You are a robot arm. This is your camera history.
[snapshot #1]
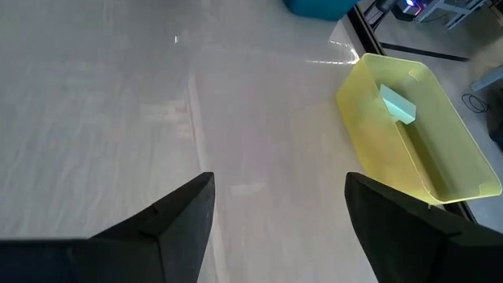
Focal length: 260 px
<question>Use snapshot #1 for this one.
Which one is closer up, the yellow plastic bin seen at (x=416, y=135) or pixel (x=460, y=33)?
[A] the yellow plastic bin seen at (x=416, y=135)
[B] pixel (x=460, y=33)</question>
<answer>[A]</answer>
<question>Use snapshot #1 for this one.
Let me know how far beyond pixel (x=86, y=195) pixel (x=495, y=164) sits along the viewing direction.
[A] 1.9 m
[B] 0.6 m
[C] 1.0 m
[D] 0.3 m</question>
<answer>[A]</answer>
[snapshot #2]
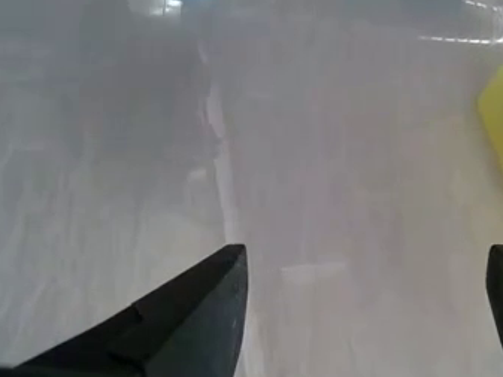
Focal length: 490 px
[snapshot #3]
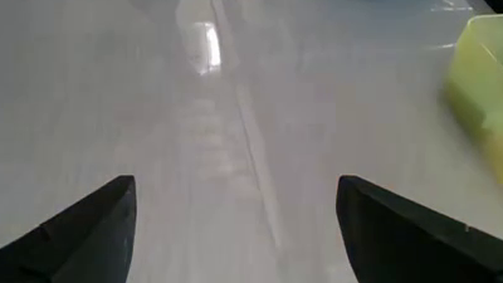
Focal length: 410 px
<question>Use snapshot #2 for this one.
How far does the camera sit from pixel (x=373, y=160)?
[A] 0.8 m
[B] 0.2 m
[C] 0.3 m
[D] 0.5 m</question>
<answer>[C]</answer>
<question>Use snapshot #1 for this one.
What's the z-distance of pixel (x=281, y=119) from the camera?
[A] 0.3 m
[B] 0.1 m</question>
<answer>[A]</answer>
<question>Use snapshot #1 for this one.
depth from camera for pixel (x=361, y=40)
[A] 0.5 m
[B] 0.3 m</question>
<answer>[A]</answer>
